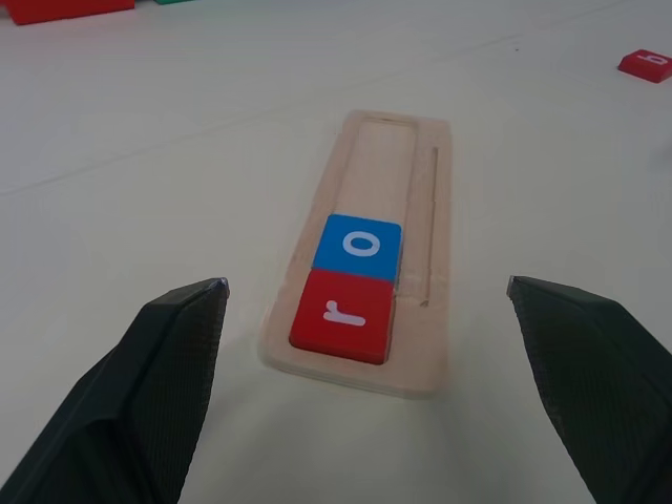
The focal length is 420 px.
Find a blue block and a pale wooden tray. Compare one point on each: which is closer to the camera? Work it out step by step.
Blue block: at (358, 246), depth ≈ 16.2 cm
Pale wooden tray: at (389, 167), depth ≈ 21.2 cm
Comparison: 16.2 < 21.2
Answer: blue block
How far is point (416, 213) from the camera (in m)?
0.19
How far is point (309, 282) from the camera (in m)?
0.15
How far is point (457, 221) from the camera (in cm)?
18.9
